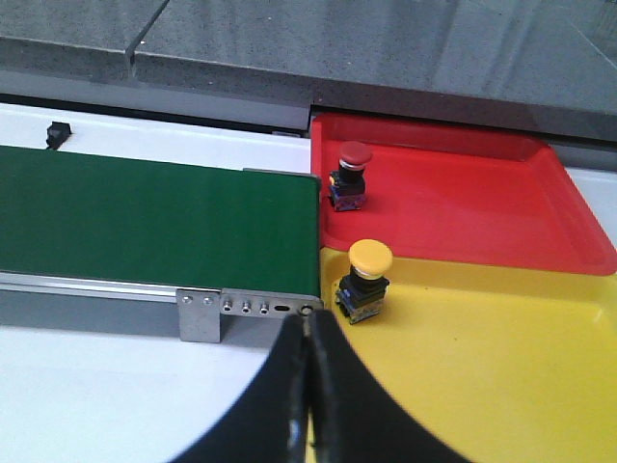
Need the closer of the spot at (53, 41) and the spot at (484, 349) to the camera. spot at (484, 349)
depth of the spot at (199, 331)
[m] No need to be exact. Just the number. 0.40
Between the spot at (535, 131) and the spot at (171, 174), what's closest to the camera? spot at (171, 174)
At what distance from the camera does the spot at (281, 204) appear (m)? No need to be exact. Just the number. 0.44
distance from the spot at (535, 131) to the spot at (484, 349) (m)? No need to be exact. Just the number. 0.33
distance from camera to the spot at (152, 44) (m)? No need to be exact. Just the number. 0.58
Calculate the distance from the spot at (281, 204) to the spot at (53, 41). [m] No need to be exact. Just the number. 0.35
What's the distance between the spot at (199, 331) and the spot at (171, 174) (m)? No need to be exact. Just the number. 0.15
